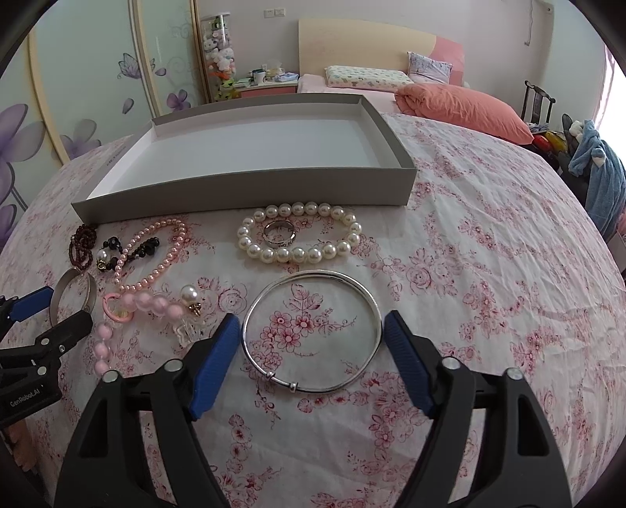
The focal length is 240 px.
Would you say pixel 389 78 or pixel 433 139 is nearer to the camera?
pixel 433 139

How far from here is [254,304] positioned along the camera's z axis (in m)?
0.128

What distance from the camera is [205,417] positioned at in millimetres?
89

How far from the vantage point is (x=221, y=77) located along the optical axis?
4.925 ft

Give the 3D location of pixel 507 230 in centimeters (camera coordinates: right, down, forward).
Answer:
(17.1, -2.0, 16.1)

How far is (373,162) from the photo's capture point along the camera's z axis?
21.2 cm

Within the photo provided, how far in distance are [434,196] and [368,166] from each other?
0.066 meters

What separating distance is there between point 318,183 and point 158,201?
126 mm

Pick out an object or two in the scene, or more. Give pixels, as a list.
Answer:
- small silver ring (279,233)
- thin silver bangle (313,332)
- white pearl bracelet (299,231)

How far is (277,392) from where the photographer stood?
99 mm

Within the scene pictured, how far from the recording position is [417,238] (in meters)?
0.156

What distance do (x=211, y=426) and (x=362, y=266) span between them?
0.122 metres

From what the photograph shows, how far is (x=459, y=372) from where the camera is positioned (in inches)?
2.49

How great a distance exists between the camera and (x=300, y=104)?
0.930ft

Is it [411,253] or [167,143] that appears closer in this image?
[411,253]

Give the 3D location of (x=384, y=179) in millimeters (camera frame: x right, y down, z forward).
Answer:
(49, -51, 155)

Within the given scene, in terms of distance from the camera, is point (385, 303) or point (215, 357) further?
point (385, 303)

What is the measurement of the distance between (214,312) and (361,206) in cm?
12.5
